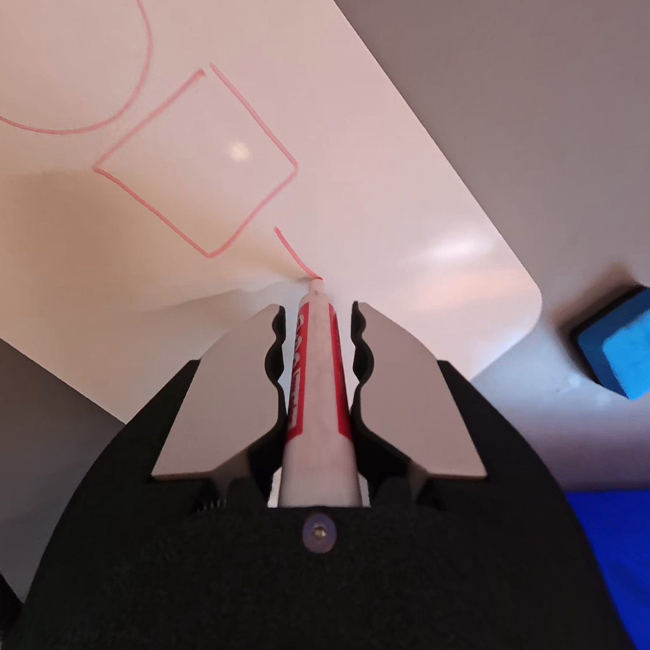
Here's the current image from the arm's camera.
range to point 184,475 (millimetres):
61
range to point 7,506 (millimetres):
184
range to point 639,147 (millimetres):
156
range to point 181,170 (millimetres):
141
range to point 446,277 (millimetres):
166
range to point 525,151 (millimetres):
152
